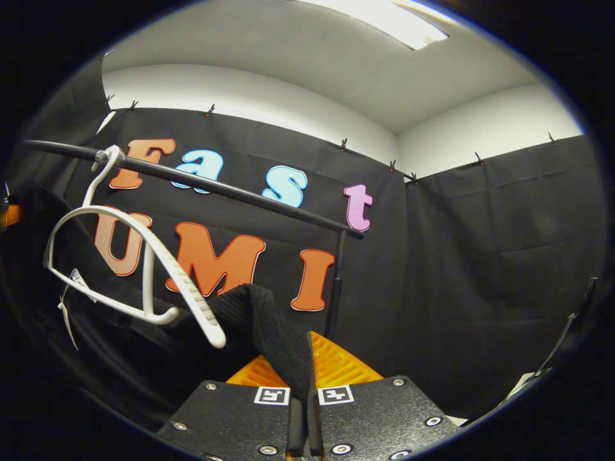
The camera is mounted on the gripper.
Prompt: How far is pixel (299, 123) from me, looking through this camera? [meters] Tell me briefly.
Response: Estimated at 1.622 m.

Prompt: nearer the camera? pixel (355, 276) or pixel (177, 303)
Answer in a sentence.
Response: Pixel (177, 303) is closer.

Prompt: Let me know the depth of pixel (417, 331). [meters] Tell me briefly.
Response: 0.964 m or so.

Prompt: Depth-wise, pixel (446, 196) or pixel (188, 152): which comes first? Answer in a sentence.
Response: The nearer one is pixel (188, 152).

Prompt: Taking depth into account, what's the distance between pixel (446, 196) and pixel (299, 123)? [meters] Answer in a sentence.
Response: That's roughly 1.391 m.

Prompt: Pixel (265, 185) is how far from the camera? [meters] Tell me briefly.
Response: About 0.969 m from the camera.

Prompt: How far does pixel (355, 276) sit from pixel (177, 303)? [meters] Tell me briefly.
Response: Estimated: 0.877 m.

